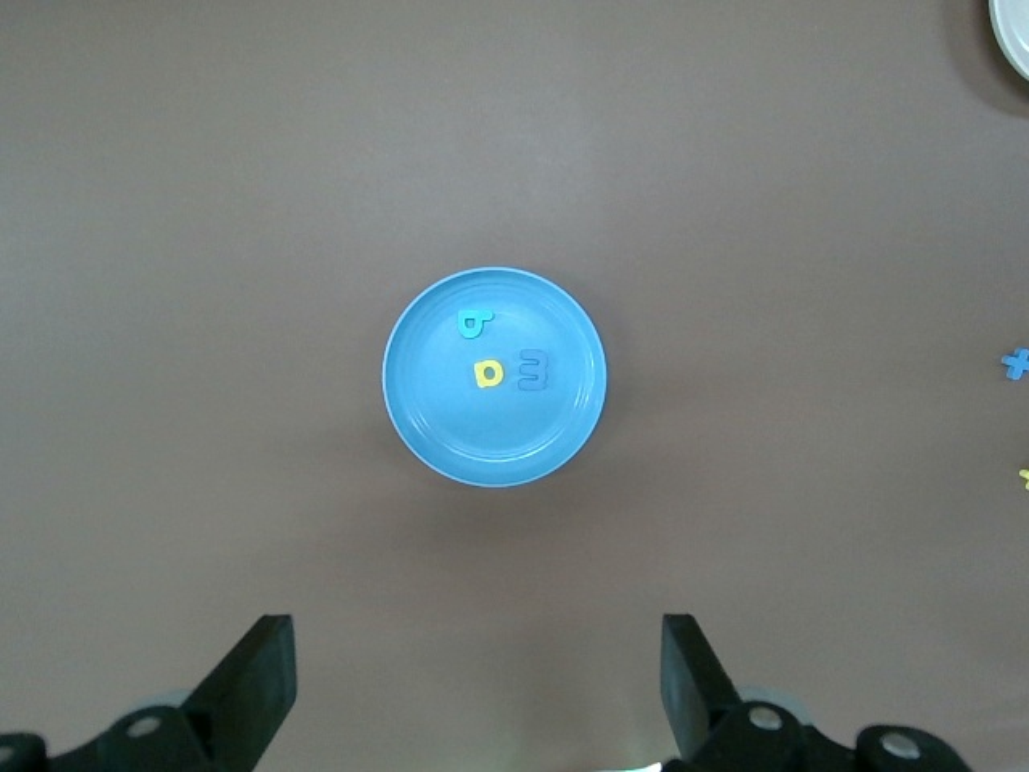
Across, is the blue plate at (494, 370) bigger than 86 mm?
yes
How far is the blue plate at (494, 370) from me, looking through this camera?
56.6 cm
